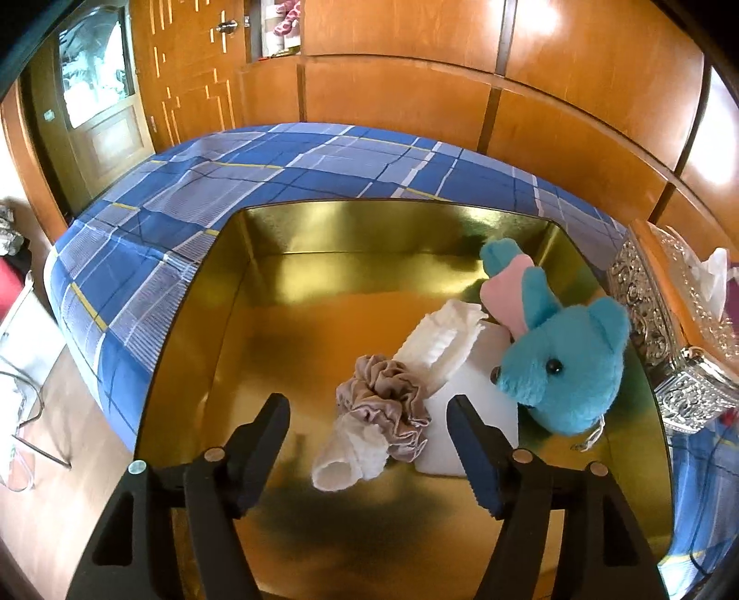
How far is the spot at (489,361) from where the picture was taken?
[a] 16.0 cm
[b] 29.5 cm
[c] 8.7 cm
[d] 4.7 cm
[a] 16.0 cm
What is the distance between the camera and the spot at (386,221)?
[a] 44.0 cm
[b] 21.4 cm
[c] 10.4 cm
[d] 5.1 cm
[b] 21.4 cm
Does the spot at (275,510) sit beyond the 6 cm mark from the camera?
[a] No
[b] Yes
[b] Yes
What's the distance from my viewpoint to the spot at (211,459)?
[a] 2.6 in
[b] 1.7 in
[a] 2.6 in
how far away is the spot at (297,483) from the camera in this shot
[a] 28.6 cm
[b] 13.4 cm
[b] 13.4 cm
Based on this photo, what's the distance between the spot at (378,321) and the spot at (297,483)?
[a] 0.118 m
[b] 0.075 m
[a] 0.118 m
